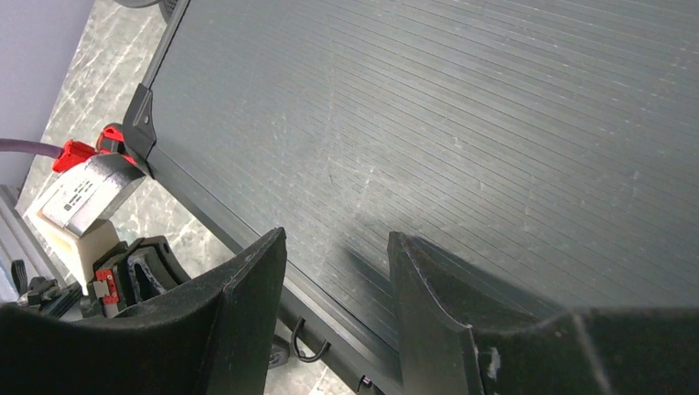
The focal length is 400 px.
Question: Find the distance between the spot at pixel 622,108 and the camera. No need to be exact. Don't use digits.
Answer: Twelve centimetres.

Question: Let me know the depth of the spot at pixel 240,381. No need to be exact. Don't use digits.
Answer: Nine centimetres.

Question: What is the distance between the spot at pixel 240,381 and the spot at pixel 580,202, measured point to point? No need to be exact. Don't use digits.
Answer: Eleven centimetres.

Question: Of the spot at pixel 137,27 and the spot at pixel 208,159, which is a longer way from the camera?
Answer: The spot at pixel 137,27.

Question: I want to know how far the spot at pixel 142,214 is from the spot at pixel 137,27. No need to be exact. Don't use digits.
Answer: Twenty-one centimetres.

